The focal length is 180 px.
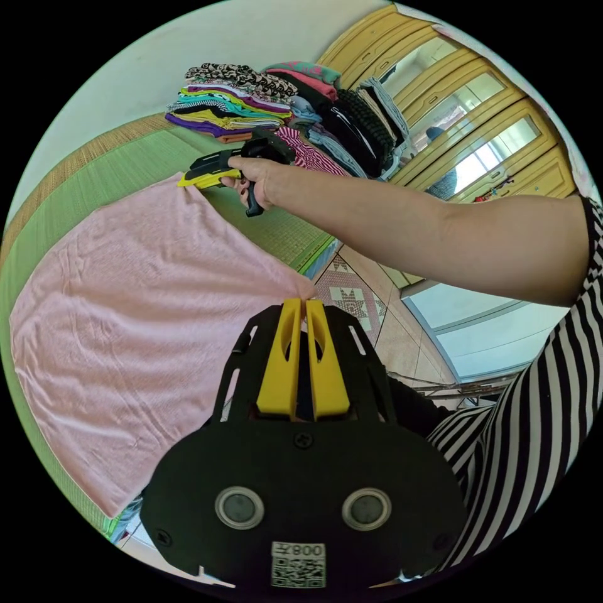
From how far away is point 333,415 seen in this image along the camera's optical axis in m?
0.061

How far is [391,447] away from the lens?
1.69 inches

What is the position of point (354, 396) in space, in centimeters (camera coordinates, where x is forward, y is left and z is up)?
(6.5, -2.0, -3.6)

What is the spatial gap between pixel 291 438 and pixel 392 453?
0.112 feet

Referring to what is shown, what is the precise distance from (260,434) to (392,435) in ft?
0.146

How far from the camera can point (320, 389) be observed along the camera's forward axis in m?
0.068

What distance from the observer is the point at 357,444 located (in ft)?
0.148

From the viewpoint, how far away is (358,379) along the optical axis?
2.78 inches

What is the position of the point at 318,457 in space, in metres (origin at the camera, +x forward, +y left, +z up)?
(0.042, -0.004, -0.046)

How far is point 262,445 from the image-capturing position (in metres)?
0.045

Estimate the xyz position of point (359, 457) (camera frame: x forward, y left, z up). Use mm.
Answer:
(41, -17, -47)

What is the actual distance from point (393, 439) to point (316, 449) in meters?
0.026

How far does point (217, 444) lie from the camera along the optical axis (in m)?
0.043

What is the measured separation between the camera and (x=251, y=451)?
43 millimetres

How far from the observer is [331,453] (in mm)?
43
